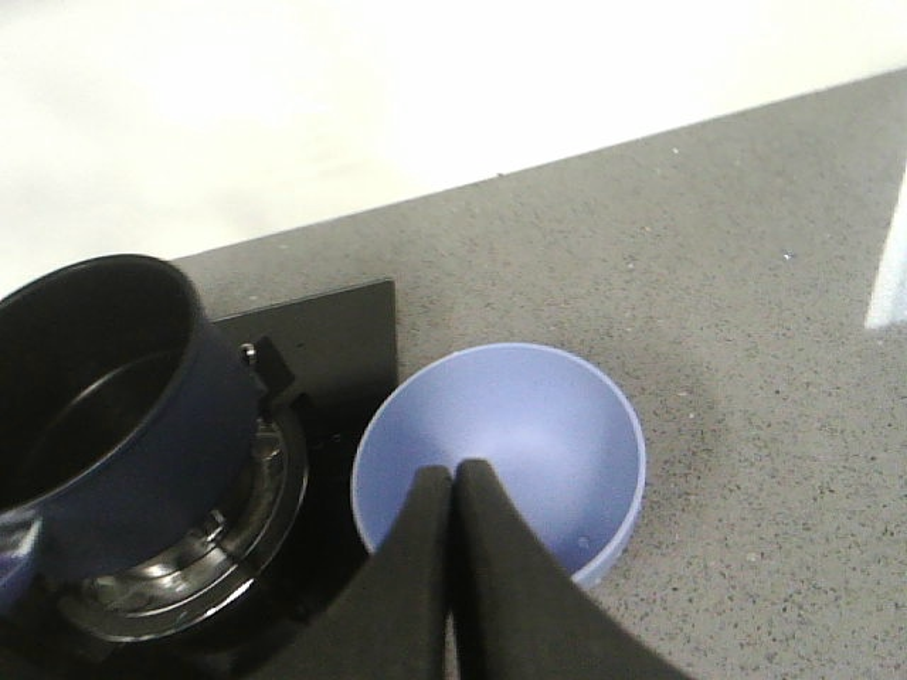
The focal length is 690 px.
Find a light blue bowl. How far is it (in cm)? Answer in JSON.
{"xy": [530, 410], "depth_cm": 42.9}
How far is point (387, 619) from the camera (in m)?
0.07
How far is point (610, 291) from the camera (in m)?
0.51
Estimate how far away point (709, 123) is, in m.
0.60
